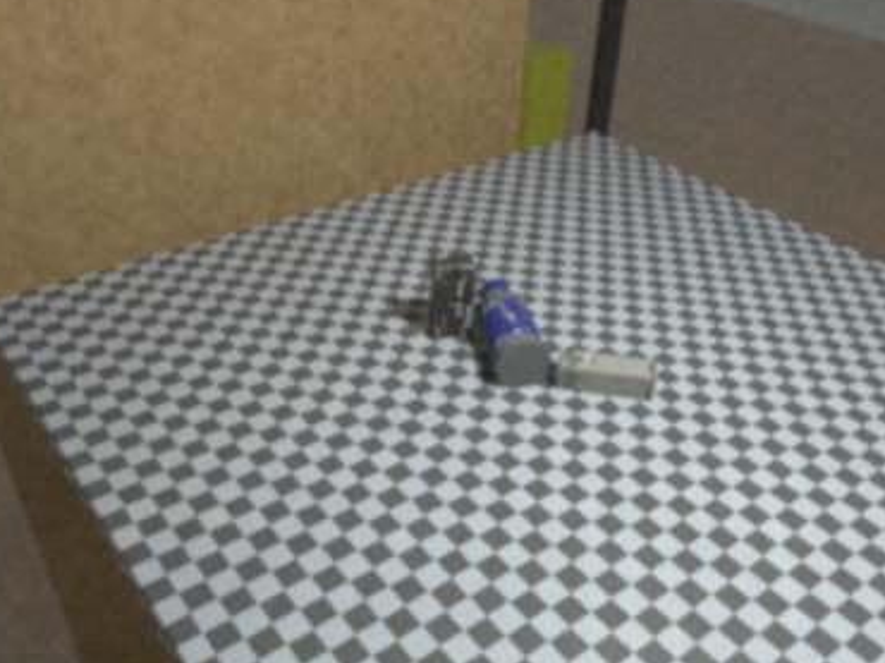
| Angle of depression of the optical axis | 34° |
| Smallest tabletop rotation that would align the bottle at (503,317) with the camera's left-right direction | 81° |
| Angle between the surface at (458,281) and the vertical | 0° |
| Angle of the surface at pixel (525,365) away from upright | 0° |
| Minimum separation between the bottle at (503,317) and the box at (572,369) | 6 millimetres |
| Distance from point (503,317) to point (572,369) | 76 millimetres |
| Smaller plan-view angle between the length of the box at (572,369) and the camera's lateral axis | 11° |
